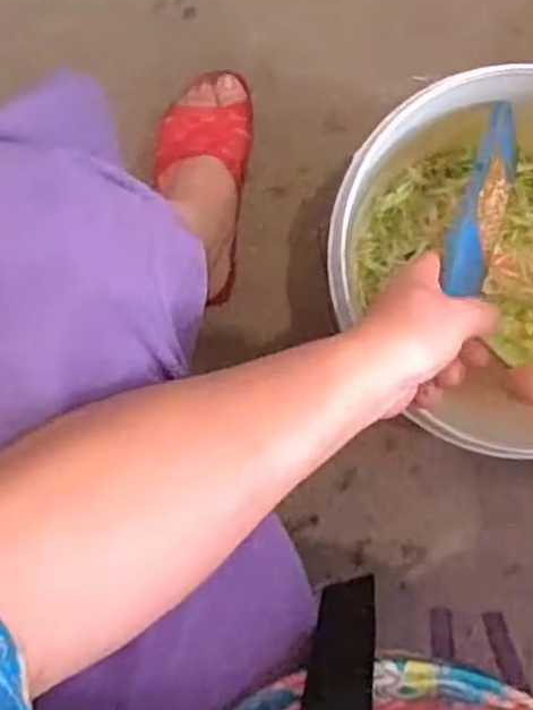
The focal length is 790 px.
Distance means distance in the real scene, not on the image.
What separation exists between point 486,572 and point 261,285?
33.6 cm

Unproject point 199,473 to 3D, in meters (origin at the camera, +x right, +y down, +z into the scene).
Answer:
(-0.024, 0.043, 0.322)

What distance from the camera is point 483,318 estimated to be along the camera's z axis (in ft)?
1.47

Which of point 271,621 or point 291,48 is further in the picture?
point 291,48

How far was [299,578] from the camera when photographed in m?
0.45

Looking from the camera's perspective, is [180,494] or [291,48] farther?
[291,48]

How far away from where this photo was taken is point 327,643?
43.6 centimetres

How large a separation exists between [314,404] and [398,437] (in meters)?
0.42

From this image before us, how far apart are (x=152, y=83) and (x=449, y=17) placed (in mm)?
308

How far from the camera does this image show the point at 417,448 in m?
0.77

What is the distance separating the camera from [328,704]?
383mm

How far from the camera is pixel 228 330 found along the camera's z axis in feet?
2.50

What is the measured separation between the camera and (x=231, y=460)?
0.33 metres

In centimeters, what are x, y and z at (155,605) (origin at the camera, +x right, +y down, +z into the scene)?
(-4.0, 9.1, 32.8)

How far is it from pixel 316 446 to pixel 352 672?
0.11m

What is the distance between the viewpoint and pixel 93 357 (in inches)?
13.78

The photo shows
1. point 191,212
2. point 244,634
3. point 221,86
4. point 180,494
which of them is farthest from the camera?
point 221,86

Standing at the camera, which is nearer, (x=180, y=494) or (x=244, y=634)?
(x=180, y=494)

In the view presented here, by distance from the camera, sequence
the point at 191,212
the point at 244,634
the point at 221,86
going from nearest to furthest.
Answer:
1. the point at 244,634
2. the point at 191,212
3. the point at 221,86

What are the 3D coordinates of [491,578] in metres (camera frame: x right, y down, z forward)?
(0.210, 0.200, 0.766)

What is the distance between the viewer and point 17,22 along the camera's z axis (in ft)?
2.46

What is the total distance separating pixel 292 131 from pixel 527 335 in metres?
0.39

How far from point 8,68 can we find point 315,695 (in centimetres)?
62.9
